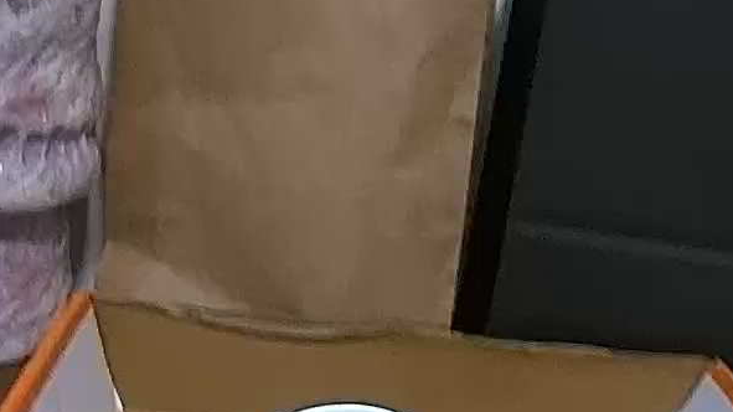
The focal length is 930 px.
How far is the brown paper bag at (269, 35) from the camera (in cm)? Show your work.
Physical size ≈ 20.5 cm
Endpoints: (118, 15), (482, 63)
Size in pixels = sqrt((482 - 118)^2 + (63 - 15)^2) = 367 px
Distance from the camera = focal length * physical size / size in pixels = 930 * 20.5 / 367 = 51.9 cm
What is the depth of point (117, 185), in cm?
52.4
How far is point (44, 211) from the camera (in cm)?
49.4
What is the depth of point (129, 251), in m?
0.533
